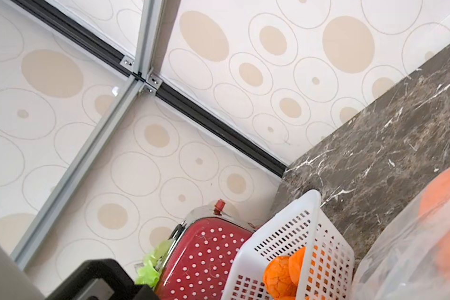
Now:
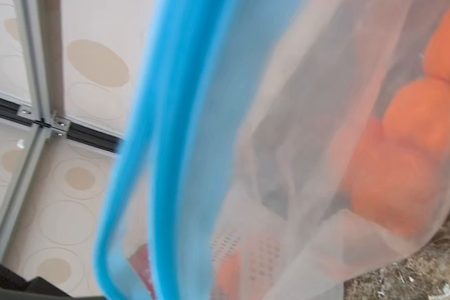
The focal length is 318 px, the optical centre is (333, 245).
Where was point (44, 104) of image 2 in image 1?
[145, 60]
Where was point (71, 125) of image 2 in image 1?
[162, 85]
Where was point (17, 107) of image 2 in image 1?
[122, 57]
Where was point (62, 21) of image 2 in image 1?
out of view
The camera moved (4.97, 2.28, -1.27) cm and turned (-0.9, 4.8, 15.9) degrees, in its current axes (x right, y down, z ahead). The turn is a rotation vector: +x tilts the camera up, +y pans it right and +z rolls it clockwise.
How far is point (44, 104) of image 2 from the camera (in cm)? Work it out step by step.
In image 1: (145, 60)
Lens distortion: small, but non-square pixels can throw off triangulation
Estimated depth ≈ 68.9 cm
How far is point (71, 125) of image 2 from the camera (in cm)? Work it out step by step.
In image 1: (162, 85)
Lens distortion: small, but non-square pixels can throw off triangulation
Estimated depth ≈ 76.9 cm
